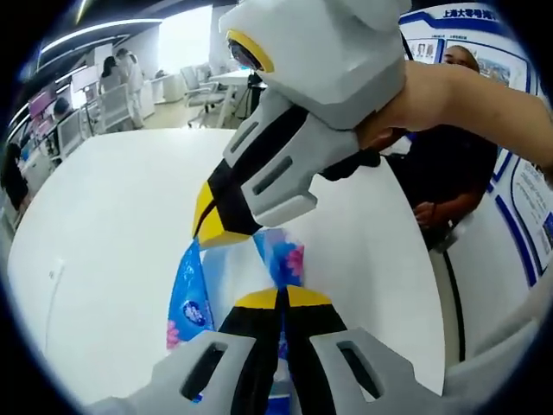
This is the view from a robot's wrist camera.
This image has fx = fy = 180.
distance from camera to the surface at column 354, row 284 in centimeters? The range from the camera to the surface at column 354, row 284 is 17.7 cm.
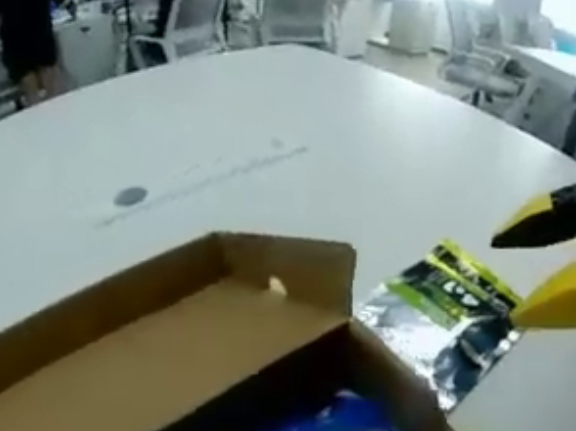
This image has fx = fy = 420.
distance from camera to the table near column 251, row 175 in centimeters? The range from the camera to the table near column 251, row 175 is 50.6 cm.
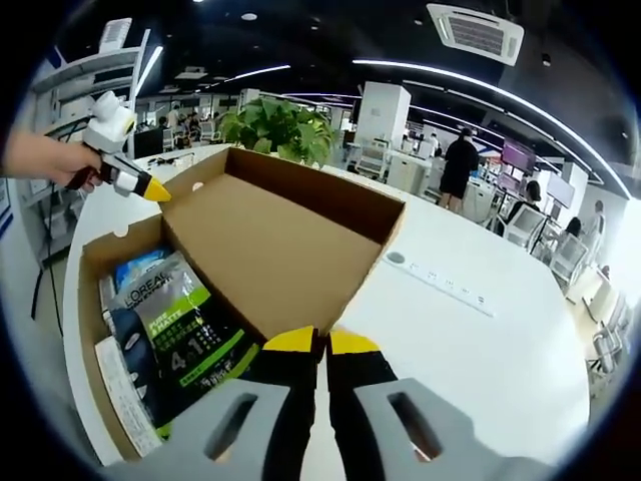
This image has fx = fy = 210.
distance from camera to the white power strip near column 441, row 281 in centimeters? The range from the camera to the white power strip near column 441, row 281 is 37.0 cm.
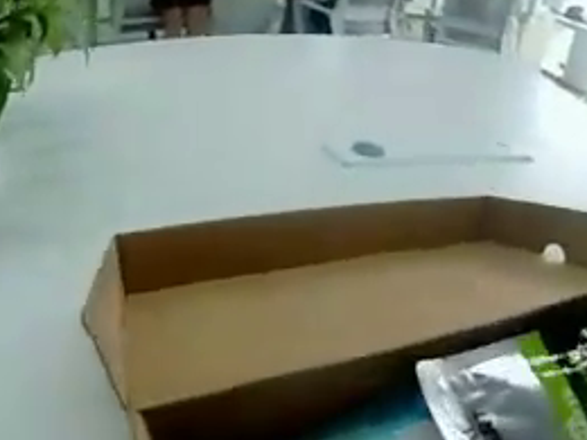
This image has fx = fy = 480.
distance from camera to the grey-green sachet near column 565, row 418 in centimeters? The range from the camera to the grey-green sachet near column 565, row 418 is 17.9 cm.
